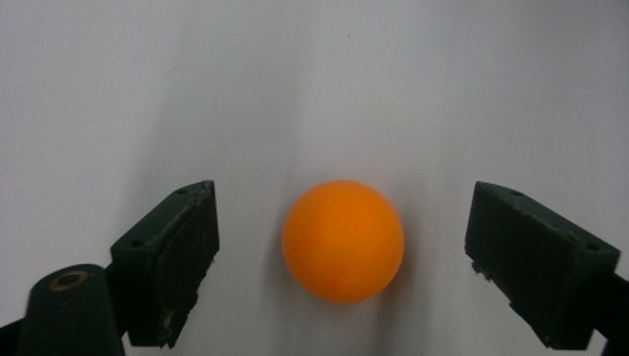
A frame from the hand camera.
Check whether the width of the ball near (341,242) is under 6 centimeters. Yep.
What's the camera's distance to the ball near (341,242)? About 9.5 centimeters.
